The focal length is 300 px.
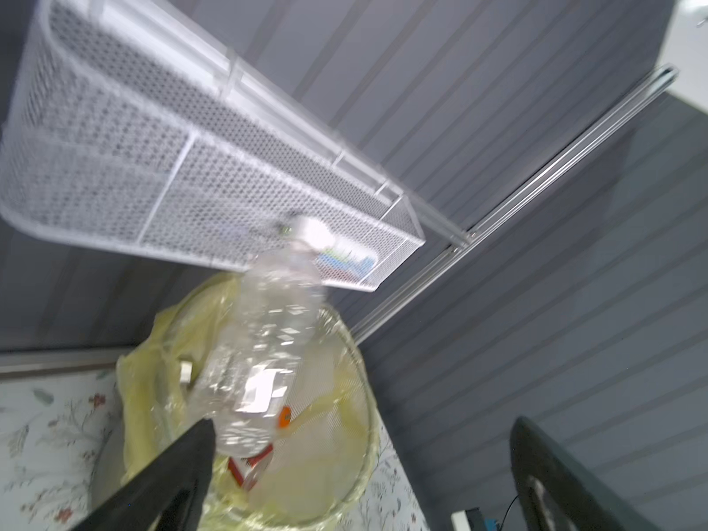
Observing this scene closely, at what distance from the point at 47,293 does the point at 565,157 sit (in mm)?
937

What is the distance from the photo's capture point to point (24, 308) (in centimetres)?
38.2

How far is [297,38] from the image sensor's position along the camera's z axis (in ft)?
0.914

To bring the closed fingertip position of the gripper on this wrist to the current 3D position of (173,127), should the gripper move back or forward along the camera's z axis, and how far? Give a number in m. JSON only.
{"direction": "forward", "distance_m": 0.078}

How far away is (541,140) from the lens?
58.9 centimetres

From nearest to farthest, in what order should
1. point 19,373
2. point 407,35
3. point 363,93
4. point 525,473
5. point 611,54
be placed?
1. point 525,473
2. point 407,35
3. point 363,93
4. point 19,373
5. point 611,54

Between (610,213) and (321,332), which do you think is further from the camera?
(610,213)

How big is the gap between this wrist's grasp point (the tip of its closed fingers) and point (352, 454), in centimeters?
31.0

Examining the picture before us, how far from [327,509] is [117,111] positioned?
322 millimetres

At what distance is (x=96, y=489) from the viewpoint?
0.376m

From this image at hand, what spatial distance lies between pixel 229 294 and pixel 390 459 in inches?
25.03

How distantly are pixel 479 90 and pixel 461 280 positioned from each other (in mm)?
468

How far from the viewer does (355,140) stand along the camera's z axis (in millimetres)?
396

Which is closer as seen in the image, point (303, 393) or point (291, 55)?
point (291, 55)

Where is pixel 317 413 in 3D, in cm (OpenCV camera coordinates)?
(-5.2, 20.4, 44.0)

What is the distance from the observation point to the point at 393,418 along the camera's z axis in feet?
2.828

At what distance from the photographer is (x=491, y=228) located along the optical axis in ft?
2.442

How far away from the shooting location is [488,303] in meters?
0.736

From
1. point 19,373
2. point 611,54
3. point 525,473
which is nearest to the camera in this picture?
point 525,473

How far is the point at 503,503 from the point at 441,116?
30.30 inches

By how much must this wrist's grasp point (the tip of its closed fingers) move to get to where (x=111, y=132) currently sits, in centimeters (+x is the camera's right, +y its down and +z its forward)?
(-13.3, -11.9, 7.1)

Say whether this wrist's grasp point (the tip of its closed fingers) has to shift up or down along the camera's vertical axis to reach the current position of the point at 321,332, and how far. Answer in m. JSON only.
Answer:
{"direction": "down", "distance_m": 0.043}

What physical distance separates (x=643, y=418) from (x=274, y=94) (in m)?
0.785

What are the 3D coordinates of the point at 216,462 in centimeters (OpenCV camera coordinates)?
(-10.5, 14.1, 23.1)

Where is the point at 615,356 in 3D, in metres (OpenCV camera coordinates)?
(0.517, 0.168, 0.573)

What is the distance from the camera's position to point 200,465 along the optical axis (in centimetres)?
8.7

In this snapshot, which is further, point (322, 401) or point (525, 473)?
point (322, 401)
